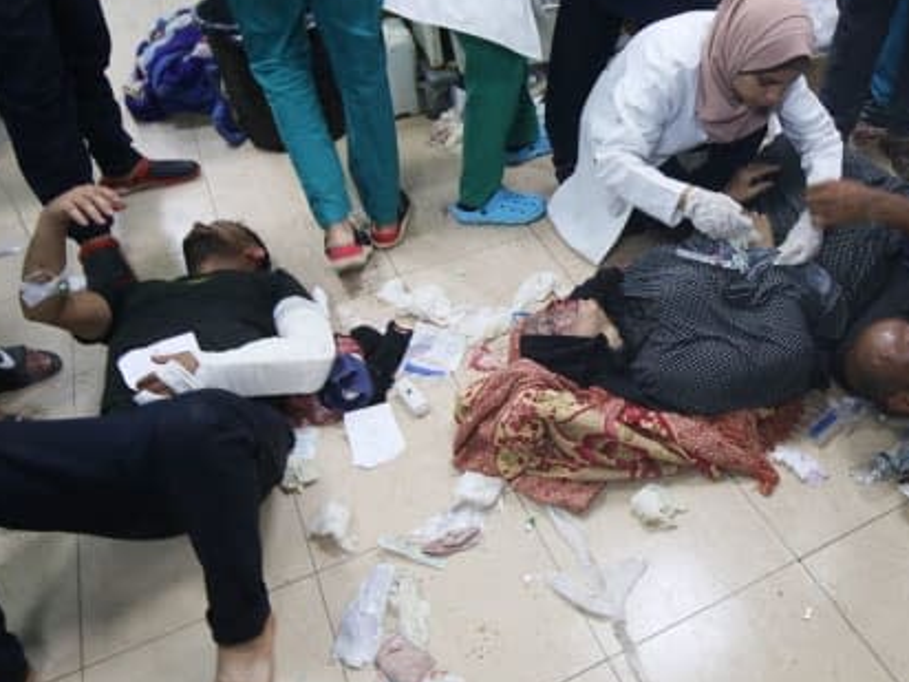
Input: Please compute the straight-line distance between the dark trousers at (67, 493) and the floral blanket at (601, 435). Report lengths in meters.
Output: approx. 0.79 m
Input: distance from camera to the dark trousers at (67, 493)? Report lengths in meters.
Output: approx. 1.28 m
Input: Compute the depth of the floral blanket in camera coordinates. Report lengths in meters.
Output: approx. 1.61 m
